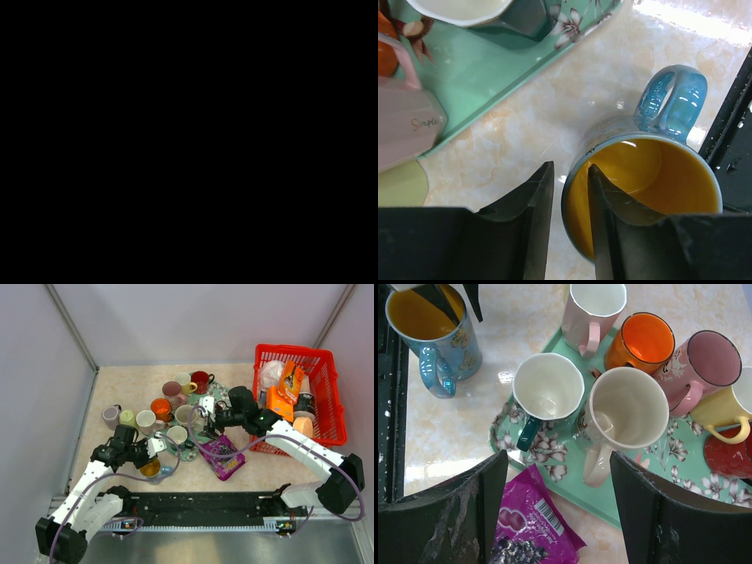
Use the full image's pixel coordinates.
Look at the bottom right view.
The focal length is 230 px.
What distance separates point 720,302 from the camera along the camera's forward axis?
0.509 m

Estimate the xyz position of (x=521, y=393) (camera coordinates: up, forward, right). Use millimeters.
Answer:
(37, 266, -50)

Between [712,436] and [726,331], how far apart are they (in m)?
0.265

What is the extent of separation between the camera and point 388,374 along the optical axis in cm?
34.4

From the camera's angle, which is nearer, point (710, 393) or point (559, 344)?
point (710, 393)

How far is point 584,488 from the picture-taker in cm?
35.6

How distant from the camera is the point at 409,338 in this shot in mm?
249

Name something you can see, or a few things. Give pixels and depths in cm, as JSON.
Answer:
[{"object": "green floral tray", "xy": [598, 501], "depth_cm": 35.6}, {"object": "cream mug", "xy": [626, 412], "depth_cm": 32.0}]

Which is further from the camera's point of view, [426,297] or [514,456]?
[514,456]

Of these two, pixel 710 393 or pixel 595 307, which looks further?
pixel 595 307

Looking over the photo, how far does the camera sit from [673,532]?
66 millimetres

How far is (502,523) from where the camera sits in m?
0.268

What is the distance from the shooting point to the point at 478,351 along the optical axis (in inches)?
13.50

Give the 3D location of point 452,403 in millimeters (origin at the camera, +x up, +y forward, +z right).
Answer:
(35, 353, -174)

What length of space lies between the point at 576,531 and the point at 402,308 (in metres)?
0.370

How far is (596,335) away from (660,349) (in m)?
0.123

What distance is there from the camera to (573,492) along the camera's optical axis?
35.2 centimetres

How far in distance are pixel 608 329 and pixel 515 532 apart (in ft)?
0.998
